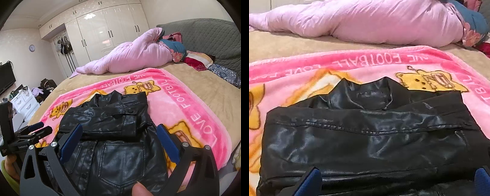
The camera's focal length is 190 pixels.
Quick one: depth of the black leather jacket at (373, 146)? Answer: 29.9 cm.
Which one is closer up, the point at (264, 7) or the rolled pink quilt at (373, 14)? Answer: The rolled pink quilt at (373, 14).
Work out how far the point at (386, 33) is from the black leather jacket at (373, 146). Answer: 64.4 cm.
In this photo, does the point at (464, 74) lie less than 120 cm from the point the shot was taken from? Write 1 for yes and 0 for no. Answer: 1
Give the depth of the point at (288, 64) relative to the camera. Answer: 60.7 cm.
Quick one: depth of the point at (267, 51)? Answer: 78.1 cm.
